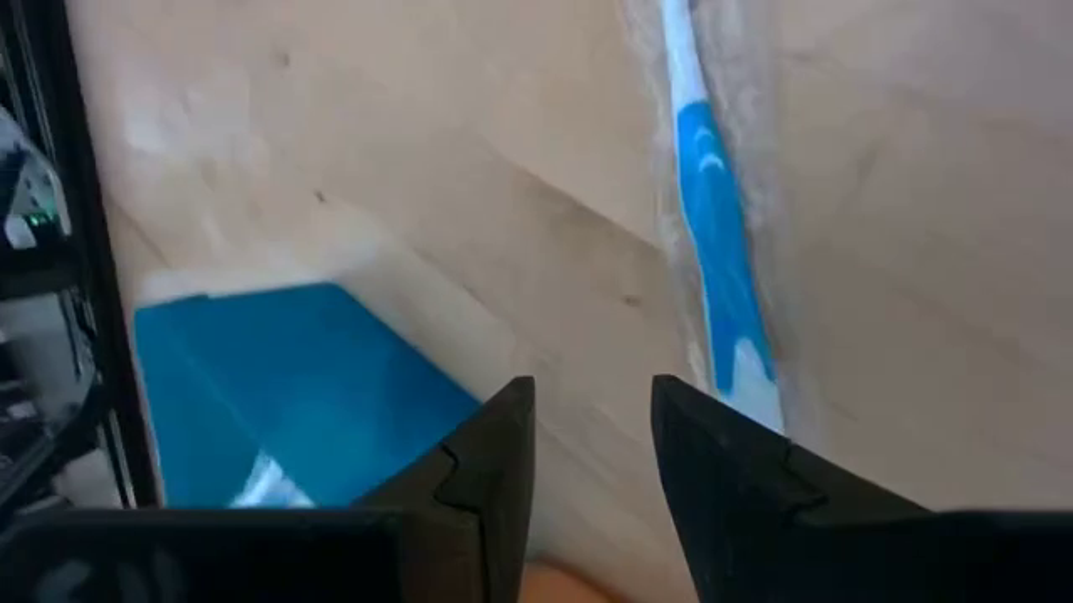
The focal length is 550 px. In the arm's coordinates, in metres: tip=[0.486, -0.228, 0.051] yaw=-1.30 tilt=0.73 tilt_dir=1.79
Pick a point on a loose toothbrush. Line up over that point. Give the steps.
Loose toothbrush: at (715, 218)
Spot straight below the gripper: (677, 347)
Error right in the picture ≈ 0.009 m
Error up in the picture ≈ 0.034 m
Picture right, in the arm's axes = (cos(yaw), sin(yaw)) = (cos(-1.30), sin(-1.30)) = (0.267, -0.964)
Picture up, in the arm's axes = (-sin(yaw), cos(yaw)) = (0.964, 0.267)
Move = error right * picture right + error up * picture up = 0.009 * (0.267, -0.964) + 0.034 * (0.964, 0.267) = (0.035, 0.000) m
Target = tip + move = (0.486, -0.228) + (0.035, 0.000) = (0.521, -0.228) m
Length of the move = sqrt(0.035^2 + 0.000^2) = 0.035 m
Lined up before moving (within 0.02 m)? 0.035 >= 0.02, so no
